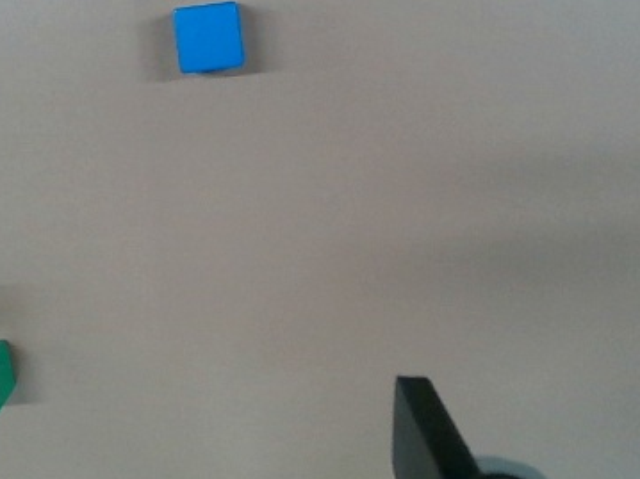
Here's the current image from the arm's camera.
[request] Can I get the width of the blue block located at (x=207, y=29)? In inches, please. No need to be exact. Just the number.
[reply] 2
[request] How far is the blue block located at (x=207, y=29) from me, looking through this camera? In inches, please. No need to be exact. Just the number.
[reply] 21
